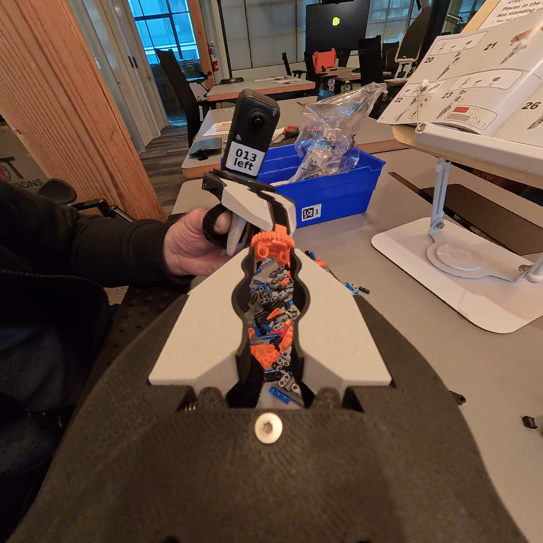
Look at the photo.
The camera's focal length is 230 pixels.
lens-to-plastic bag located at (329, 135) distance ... 34.2 cm
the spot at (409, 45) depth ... 237.0 cm
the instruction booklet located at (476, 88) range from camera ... 25.5 cm
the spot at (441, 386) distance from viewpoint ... 6.2 cm
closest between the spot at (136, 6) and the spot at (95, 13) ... the spot at (95, 13)
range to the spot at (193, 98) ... 197.9 cm
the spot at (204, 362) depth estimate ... 6.7 cm
